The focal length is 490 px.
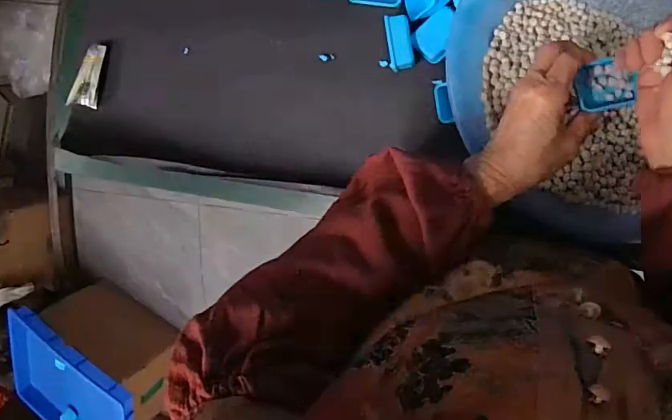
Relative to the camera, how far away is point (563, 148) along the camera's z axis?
325 millimetres

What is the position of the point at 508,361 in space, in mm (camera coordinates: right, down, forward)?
(72, 65, 194)

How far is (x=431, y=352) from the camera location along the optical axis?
205 mm

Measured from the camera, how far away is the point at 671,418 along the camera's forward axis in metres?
0.160

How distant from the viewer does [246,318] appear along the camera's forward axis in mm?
293

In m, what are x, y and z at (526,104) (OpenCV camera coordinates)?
(0.128, -0.075, 0.315)

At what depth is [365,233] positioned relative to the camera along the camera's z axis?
330 mm

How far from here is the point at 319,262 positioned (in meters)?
0.321

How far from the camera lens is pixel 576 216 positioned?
1.344 feet

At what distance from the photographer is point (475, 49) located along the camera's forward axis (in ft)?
1.373

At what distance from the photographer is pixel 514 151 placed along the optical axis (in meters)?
0.325
